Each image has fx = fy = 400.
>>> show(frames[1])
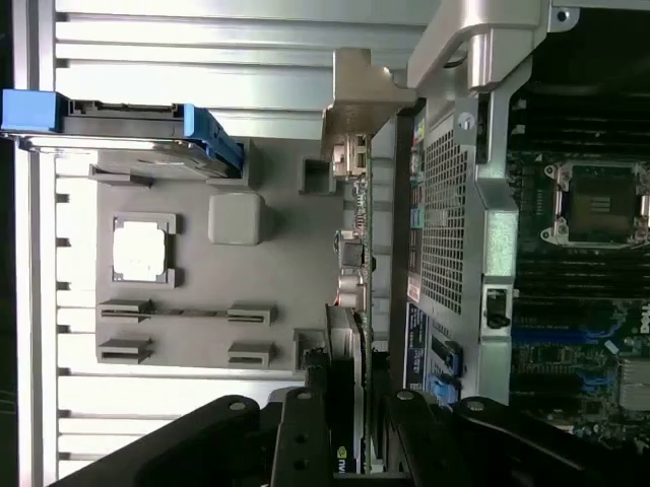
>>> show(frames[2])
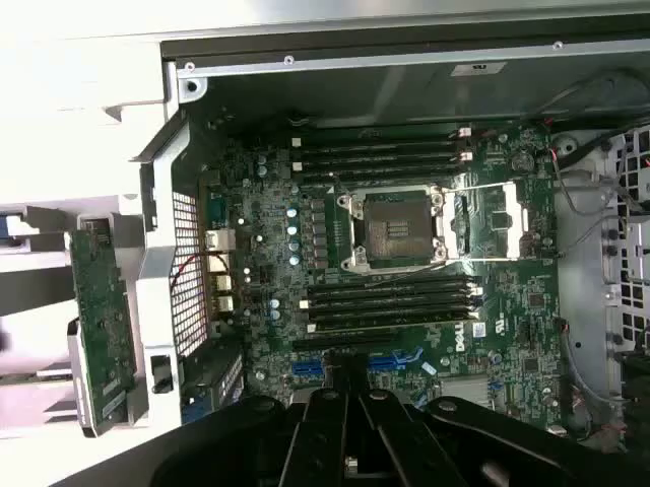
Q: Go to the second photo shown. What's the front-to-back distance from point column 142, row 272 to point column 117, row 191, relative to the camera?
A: 16.3 cm
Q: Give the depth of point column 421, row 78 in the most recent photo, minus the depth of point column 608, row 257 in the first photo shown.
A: -9.4 cm
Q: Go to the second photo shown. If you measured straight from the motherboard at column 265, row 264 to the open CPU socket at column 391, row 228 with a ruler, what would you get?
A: 11.4 cm
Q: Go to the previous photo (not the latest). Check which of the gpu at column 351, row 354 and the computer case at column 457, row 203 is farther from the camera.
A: the computer case
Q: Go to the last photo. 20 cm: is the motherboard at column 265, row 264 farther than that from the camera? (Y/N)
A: Y
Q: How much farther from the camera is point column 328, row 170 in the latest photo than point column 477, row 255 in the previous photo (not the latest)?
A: 14.5 cm
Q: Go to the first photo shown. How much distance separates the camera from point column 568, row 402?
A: 35.5 cm
